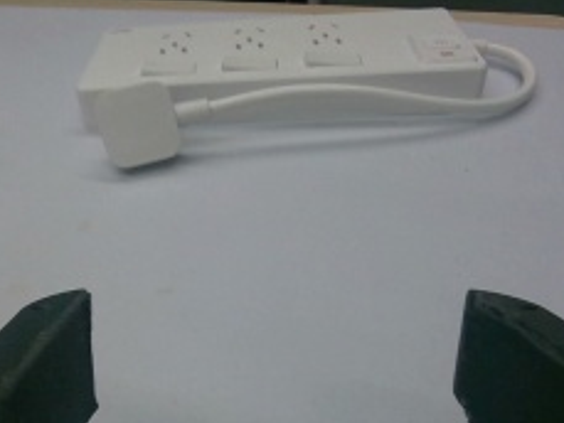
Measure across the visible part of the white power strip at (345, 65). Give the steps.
Real span ≈ 24.6 cm
Endpoints: (82, 104), (497, 44)
Span in pixels = √((497 - 82)² + (104 - 44)²) = 419 px
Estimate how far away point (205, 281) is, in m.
0.207
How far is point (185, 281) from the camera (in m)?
0.208
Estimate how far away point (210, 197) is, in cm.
24.5
